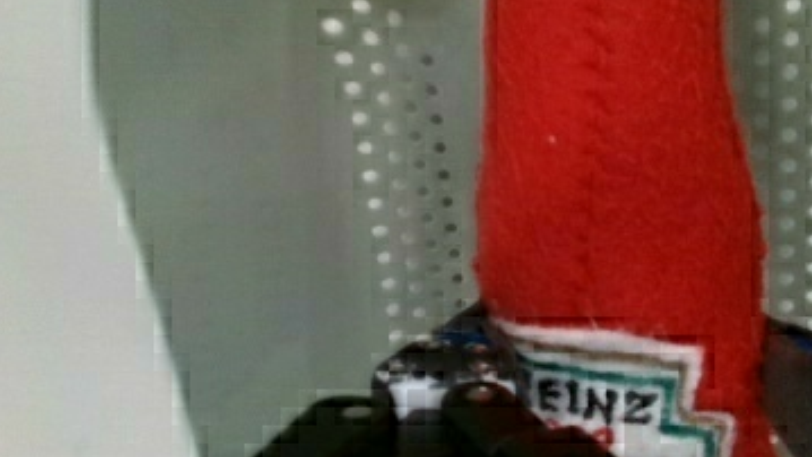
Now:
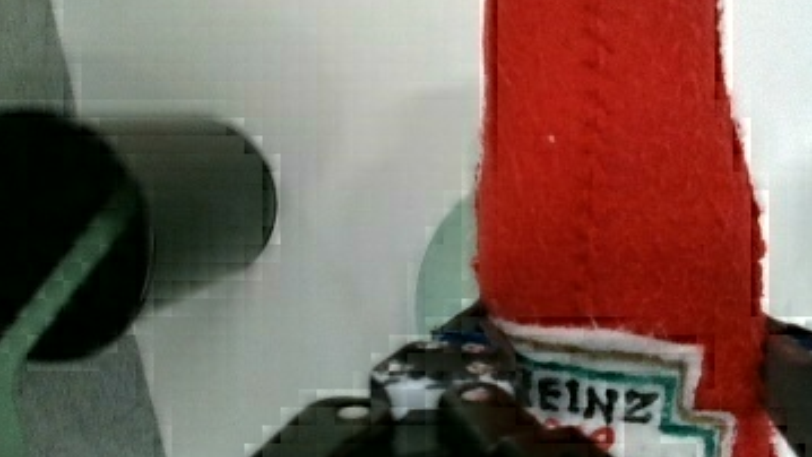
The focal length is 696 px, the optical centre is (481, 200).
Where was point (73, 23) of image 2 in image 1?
out of view
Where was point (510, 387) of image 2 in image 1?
on the gripper
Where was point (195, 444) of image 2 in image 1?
out of view
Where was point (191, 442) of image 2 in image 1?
out of view
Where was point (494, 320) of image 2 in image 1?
on the gripper
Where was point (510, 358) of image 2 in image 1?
on the gripper
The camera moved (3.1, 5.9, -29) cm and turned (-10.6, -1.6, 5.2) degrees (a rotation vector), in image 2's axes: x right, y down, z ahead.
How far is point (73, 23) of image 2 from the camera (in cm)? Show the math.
Match in image 1: out of view, so can't triangulate
Depth by eye ≈ 42.8 cm
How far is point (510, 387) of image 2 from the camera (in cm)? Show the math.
Match in image 1: it moves with the camera, so can't triangulate
Depth by eye ≈ 11.6 cm
